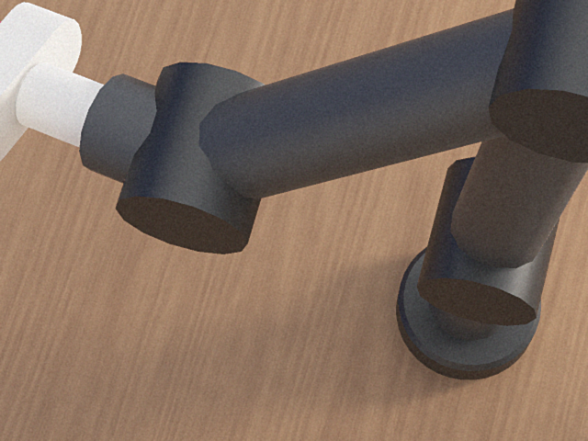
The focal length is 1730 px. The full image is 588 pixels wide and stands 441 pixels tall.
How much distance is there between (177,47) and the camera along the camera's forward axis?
57.28 inches

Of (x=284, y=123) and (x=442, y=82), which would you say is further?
(x=284, y=123)

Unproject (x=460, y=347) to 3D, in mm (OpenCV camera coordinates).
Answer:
(129, 98, 1331)

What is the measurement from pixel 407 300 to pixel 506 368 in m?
0.096

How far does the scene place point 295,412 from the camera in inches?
53.09

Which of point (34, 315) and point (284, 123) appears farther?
point (34, 315)

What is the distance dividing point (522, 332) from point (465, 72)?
0.452 m

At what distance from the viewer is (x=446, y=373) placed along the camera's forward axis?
1347 mm

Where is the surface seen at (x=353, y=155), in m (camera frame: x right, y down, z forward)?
(0.034, -0.037, 0.986)

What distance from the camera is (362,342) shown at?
136.8 centimetres

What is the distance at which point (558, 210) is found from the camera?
107.5 cm

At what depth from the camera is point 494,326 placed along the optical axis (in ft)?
4.297

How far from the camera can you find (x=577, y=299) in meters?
1.383

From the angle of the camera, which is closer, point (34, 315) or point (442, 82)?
point (442, 82)

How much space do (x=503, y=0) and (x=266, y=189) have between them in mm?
507

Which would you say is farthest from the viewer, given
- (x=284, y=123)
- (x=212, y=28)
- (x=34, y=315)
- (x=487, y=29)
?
(x=212, y=28)

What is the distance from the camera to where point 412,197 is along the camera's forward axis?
1411 mm

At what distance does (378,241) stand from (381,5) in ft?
0.697

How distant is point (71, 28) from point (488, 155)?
296 mm

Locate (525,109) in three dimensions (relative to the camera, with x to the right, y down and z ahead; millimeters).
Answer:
(120, -57, 894)

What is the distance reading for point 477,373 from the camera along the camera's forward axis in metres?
1.336

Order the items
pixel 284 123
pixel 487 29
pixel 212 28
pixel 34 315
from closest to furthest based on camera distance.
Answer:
1. pixel 487 29
2. pixel 284 123
3. pixel 34 315
4. pixel 212 28

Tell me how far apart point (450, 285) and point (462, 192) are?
74 mm
